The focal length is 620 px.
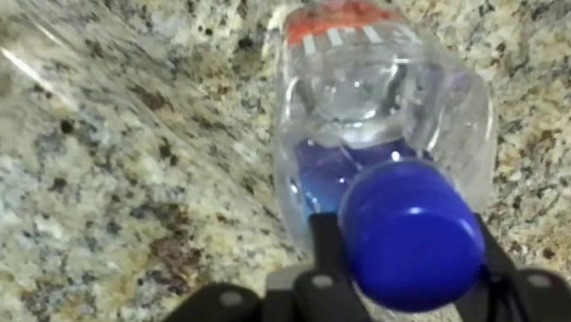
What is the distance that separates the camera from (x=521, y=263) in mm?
330

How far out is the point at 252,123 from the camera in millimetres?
319

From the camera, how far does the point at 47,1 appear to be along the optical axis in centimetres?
26.3

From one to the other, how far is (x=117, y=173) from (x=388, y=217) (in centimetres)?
10.7

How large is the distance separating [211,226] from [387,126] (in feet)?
0.230

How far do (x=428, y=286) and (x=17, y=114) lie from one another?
0.142 m

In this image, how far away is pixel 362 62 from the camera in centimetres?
19.2

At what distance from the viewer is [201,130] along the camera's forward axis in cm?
27.5

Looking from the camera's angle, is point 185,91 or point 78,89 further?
point 185,91

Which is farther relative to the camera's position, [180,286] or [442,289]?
[180,286]

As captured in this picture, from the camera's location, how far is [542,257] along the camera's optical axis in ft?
1.076

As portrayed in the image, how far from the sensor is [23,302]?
0.746 feet

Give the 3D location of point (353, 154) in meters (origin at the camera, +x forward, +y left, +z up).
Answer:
(0.180, -0.020, 0.002)

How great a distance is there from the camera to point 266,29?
303mm

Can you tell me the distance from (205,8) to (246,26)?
21 millimetres

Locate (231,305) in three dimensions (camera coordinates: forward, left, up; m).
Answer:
(0.115, 0.010, -0.027)

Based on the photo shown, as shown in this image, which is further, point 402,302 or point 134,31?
point 134,31
